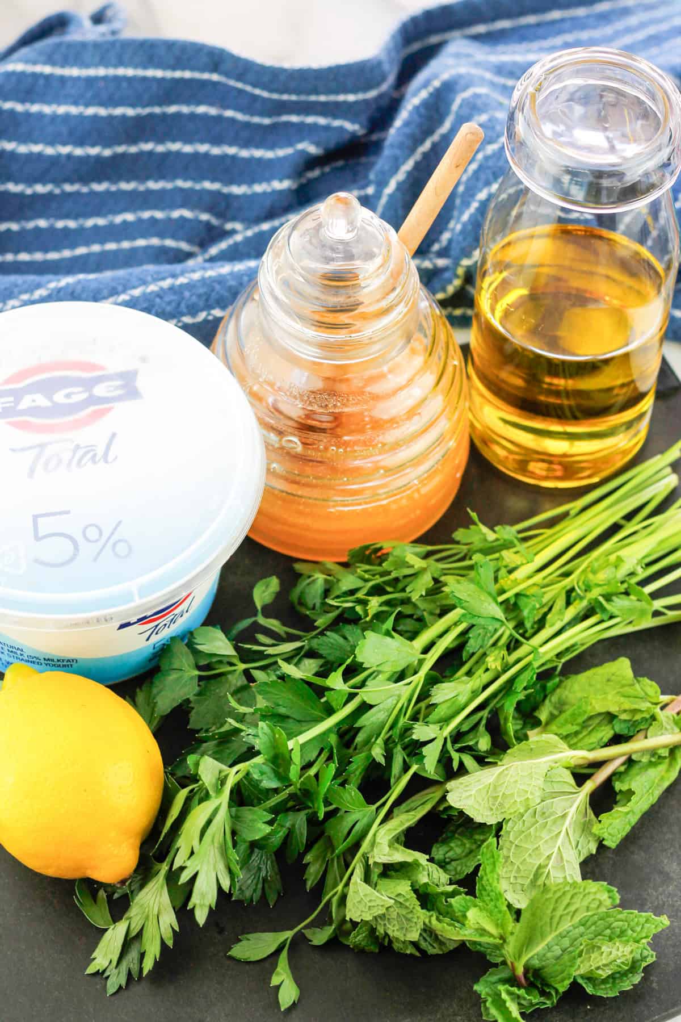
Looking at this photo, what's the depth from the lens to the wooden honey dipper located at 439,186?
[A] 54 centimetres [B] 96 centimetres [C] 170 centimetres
[A] 54 centimetres

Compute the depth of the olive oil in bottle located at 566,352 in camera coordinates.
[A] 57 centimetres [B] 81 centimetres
[A] 57 centimetres

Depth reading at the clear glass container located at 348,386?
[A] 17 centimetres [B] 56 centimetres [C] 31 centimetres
[B] 56 centimetres

